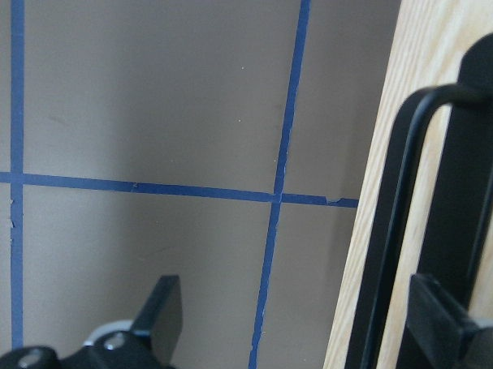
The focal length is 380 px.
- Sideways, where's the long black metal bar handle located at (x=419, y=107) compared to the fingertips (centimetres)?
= right by 4.0
